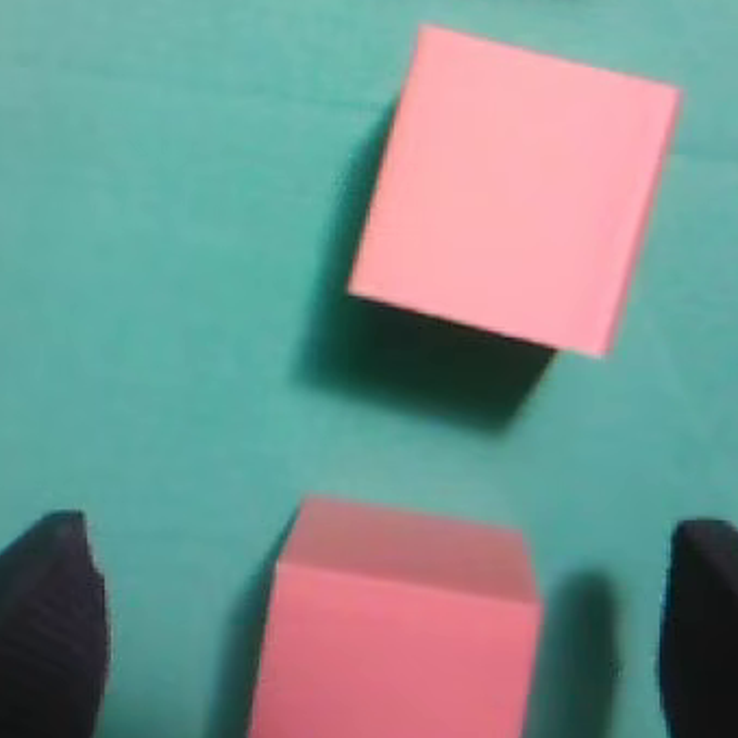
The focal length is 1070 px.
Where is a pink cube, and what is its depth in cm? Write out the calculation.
Location: (406, 617)
Edges: (261, 656), (525, 699)
Span in the image = sqrt((525 - 261)^2 + (699 - 656)^2) = 267 px
Real span: about 3.0 cm
Depth = focal length * real span / span in the image = 1070 * 3.0 / 267 = 12.0 cm
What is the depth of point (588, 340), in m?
0.120
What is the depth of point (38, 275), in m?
0.153
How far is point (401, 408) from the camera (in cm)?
15.1
